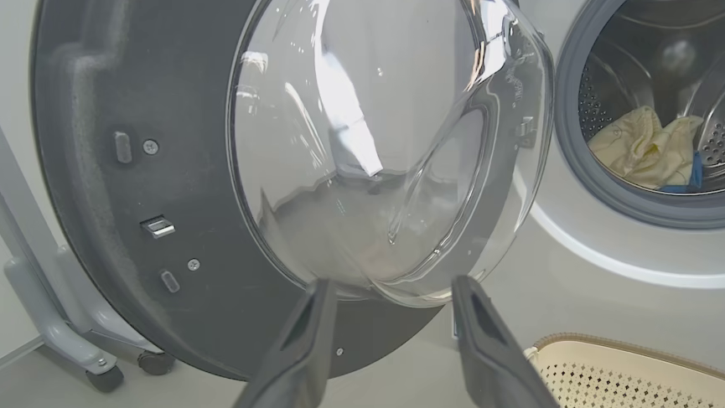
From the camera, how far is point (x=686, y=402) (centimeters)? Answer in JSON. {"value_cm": 46.0}
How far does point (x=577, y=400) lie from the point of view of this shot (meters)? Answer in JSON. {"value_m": 0.566}
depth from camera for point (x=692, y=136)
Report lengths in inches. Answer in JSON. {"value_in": 22.0}
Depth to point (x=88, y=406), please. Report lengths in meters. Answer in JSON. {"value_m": 0.550}
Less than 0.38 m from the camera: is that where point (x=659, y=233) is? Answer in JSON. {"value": false}
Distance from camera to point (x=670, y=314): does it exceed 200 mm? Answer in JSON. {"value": true}
